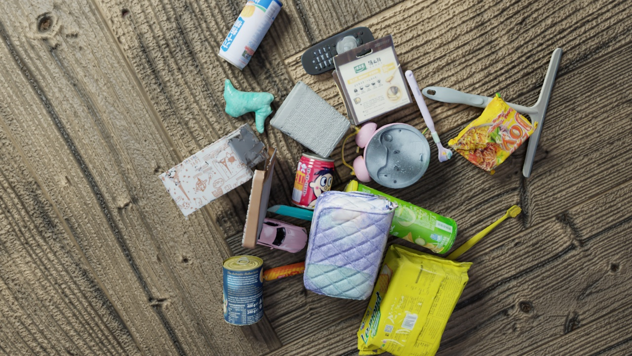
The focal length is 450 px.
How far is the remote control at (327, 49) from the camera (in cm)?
81.0
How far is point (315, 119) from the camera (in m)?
0.75
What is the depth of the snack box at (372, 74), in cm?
80.5
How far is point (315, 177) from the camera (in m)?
0.79
